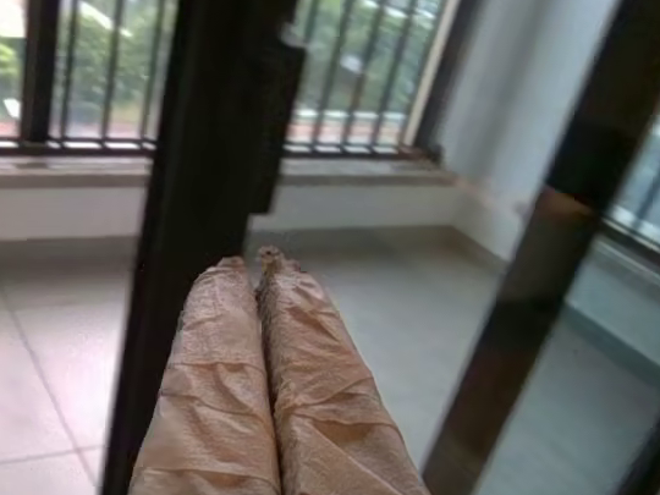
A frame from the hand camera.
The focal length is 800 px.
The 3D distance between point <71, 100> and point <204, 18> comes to 1.9 meters.
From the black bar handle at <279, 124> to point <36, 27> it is 1.8 meters.
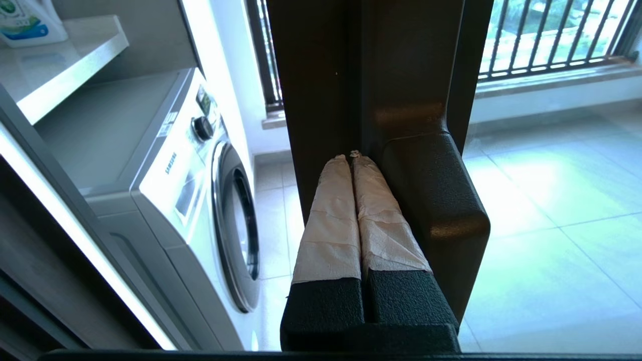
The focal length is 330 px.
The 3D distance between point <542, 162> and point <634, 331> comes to 1.0 meters.
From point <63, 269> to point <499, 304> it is 1.3 meters.
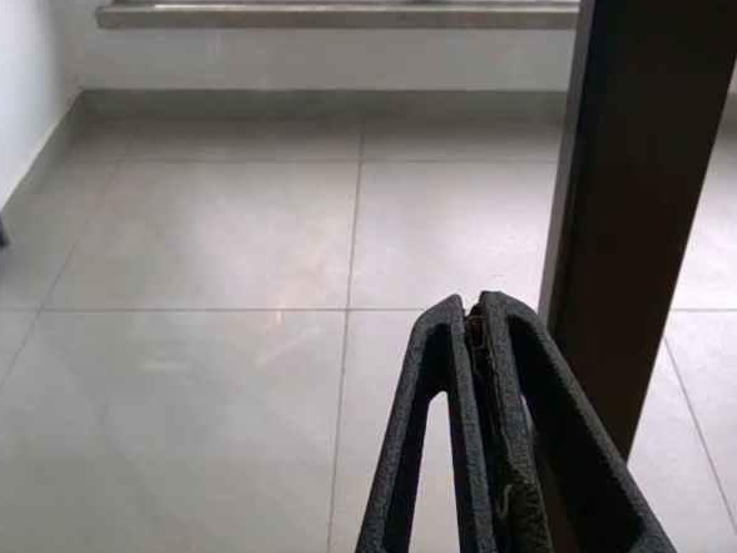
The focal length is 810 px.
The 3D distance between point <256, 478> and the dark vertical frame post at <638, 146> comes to 0.9 meters.
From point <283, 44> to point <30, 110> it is 0.7 meters.
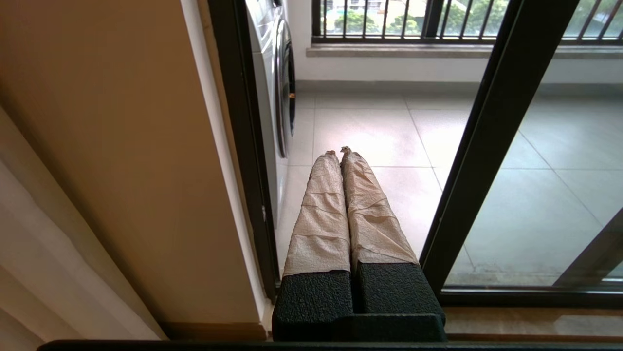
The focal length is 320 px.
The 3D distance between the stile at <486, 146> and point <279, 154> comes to 0.7 meters.
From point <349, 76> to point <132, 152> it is 1.9 meters.
